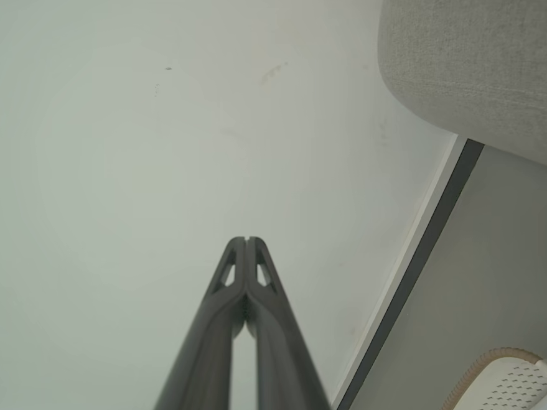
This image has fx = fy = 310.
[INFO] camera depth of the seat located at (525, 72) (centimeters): 19.5
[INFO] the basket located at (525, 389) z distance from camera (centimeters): 38.3
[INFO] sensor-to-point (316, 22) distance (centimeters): 49.2
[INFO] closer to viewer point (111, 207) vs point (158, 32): point (158, 32)
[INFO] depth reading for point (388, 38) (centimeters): 35.2
